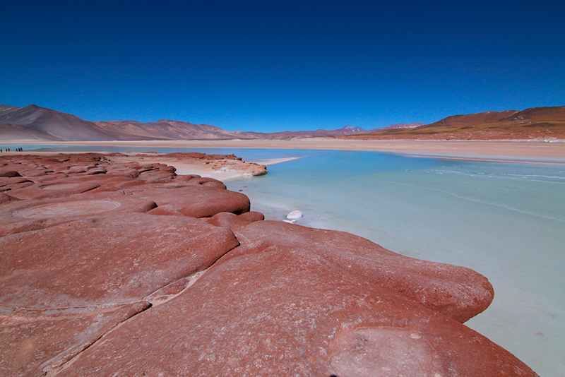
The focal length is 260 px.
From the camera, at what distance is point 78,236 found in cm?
311

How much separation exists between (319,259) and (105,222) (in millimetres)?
2993

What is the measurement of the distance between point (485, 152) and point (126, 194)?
92.3 feet

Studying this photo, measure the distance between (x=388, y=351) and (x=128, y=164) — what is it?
51.9ft

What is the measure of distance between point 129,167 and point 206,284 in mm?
11504

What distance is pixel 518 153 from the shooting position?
69.4 ft

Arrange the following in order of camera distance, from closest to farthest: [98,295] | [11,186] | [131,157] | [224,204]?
[98,295], [224,204], [11,186], [131,157]

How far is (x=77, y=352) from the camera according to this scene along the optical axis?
1715 millimetres

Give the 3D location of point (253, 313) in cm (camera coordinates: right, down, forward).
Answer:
(-22, 92, 191)

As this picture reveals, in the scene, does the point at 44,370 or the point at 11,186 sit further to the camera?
the point at 11,186

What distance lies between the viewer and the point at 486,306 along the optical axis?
2.66 meters

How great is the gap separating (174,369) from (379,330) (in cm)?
133

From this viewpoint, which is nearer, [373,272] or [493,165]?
[373,272]

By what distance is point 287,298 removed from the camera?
6.64 feet

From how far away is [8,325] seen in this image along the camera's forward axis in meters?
2.01

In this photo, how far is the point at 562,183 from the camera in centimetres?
957

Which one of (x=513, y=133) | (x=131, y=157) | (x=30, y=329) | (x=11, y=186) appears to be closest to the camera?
(x=30, y=329)

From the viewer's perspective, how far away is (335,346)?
1.65 meters

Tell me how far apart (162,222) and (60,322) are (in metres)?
1.70

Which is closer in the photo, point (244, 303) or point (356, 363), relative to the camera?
point (356, 363)

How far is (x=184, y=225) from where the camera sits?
3.55 meters

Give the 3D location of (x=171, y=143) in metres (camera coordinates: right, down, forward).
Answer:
(-27.03, -10.90, 62.84)

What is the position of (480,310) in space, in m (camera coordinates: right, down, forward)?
(2.00, 1.24, 2.61)
